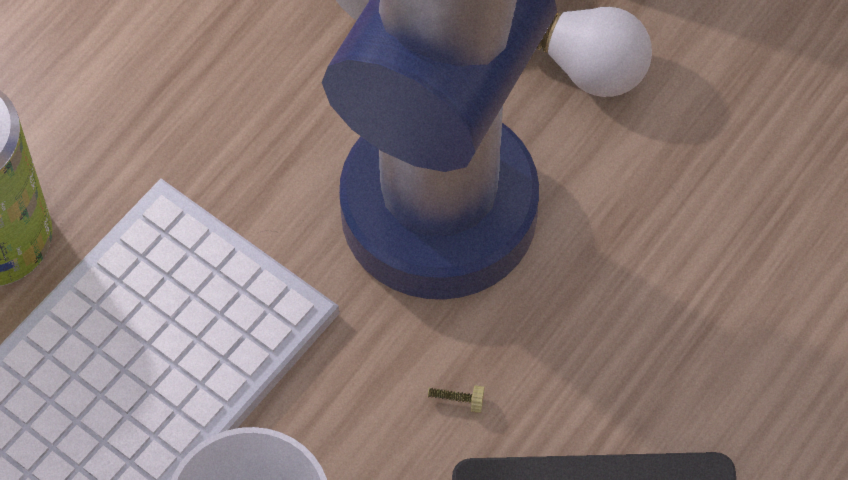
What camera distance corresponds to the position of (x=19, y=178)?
3.829 ft

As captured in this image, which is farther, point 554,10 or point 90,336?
point 90,336

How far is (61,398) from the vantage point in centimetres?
119.2

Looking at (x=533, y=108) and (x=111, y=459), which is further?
(x=533, y=108)

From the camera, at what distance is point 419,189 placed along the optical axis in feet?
3.852

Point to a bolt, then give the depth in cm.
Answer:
[460, 397], 120.0 cm

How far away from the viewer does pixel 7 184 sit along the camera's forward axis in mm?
1158

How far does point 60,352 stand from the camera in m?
1.204

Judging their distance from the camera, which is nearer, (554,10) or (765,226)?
(554,10)

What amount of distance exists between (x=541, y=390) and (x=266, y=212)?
0.189 metres

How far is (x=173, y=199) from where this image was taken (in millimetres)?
1252

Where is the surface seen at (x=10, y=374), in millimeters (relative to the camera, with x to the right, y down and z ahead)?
(-223, 72, 1198)

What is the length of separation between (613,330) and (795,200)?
13.4cm

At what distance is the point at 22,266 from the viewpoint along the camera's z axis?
1.230 metres

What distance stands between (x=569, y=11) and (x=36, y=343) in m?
0.373

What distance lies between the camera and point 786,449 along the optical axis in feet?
3.923

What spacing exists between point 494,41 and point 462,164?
0.072 meters

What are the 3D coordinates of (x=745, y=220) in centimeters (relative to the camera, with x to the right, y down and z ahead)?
(18.2, -1.1, 126.1)
